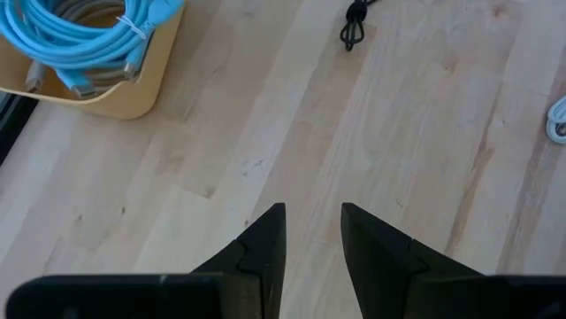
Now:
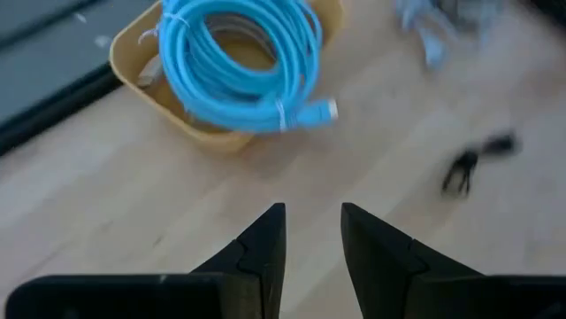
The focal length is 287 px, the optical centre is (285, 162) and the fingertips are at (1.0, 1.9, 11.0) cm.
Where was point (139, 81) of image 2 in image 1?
[27, 88]
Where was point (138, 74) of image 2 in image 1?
[24, 83]
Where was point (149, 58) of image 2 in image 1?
[26, 64]
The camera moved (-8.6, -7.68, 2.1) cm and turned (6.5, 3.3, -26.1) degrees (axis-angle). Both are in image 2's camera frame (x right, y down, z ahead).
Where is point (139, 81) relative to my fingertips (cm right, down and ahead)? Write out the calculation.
Match in image 1: (27, 88)
Lens distortion: small
Corrected for the turn = (27, 88) rotated by (-6.5, -3.3, 26.1) degrees = (62, 9)
Disparity in x = 62 - 139 = -77 px
Pixels from centre = 62 - 285 = -223 px
Depth = (focal length * move right - pixels from centre * move ahead) / disparity = (287 * (-8.6) - (-223) * 2.1) / (-77) = (-2468.2 - (-468.3)) / (-77) = -1999.9 / (-77) = 26.0 cm
Right of the camera ~ -13.4 cm
Down from the camera ~ -7.4 cm
From the fingertips = (right, down, depth) - fingertips = (-13.4, -7.4, 26.0) - (1.0, 1.9, 11.0) = (-14.4, -9.3, 15.0) cm
Between the fingers? no
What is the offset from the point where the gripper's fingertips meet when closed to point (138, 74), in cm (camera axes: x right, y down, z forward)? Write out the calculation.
Match in image 1: (24, 83)
Lens distortion: small
Corrected for the turn = (24, 83) rotated by (-6.5, -3.3, 26.1) degrees = (62, 4)
Disparity in x = 62 - 138 = -76 px
Pixels from centre = 62 - 285 = -223 px
Depth = (focal length * move right - pixels from centre * move ahead) / disparity = (287 * (-8.6) - (-223) * 2.1) / (-76) = (-2468.2 - (-468.3)) / (-76) = -1999.9 / (-76) = 26.3 cm
Right of the camera = (x - centre x) * depth / focal length = (138 - 285) * 26.3 / 287 = -13.5 cm
Down from the camera = (y - centre y) * depth / focal length = (74 - 162) * 26.3 / 287 = -8.1 cm
From the fingertips = (right, down, depth) - fingertips = (-13.5, -8.1, 26.3) - (1.0, 1.9, 11.0) = (-14.5, -10.0, 15.3) cm
Between the fingers? no
